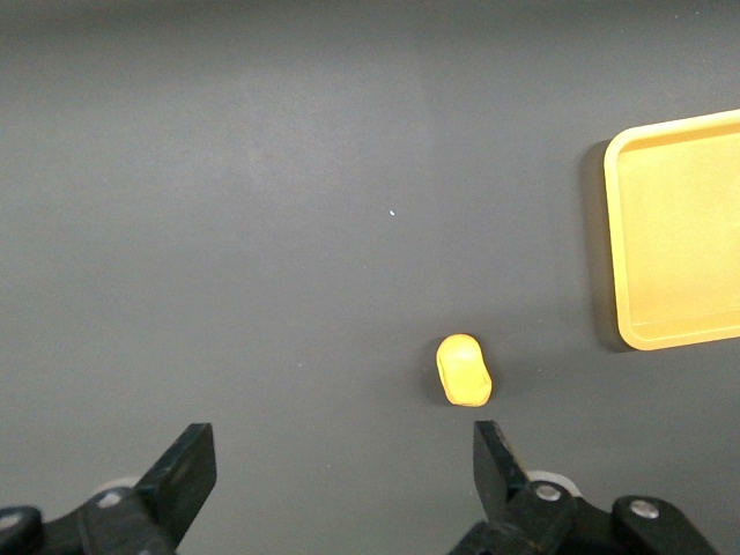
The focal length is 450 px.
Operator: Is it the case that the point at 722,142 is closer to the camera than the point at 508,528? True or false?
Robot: False
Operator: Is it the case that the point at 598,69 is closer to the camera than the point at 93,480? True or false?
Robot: True
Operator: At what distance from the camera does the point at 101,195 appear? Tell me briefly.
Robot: In camera coordinates, the point at 101,195 has a depth of 21.7in.
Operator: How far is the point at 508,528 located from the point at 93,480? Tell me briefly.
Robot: The vector from the point at 508,528 to the point at 93,480 has a length of 27.7in.
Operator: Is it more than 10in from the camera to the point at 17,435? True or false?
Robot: True
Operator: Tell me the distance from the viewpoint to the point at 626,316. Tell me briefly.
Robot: The distance from the camera to the point at 626,316 is 21.1in.
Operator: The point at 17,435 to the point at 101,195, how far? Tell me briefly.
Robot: Going straight from the point at 17,435 to the point at 101,195 covers 13.8in.
